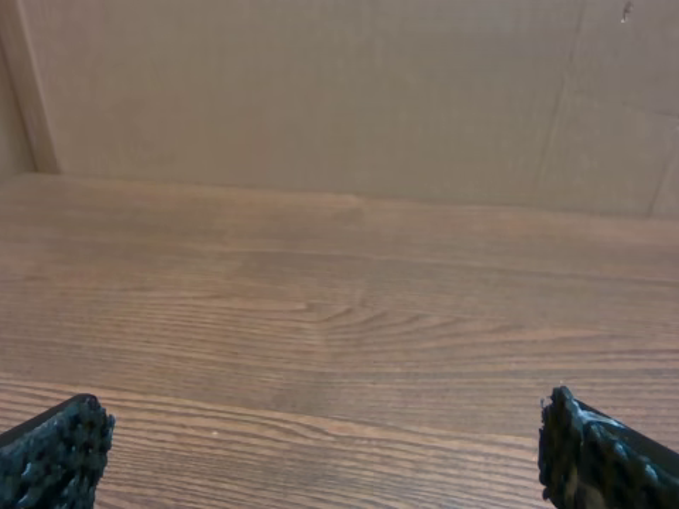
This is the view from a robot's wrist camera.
| closest to lens, the point at (85, 127) or the point at (508, 439) | point at (508, 439) |
| the point at (447, 126) depth (centimeters) | 57.0 |
| spatial distance the point at (157, 371) to the point at (593, 159) (centimeters) | 54.0 |
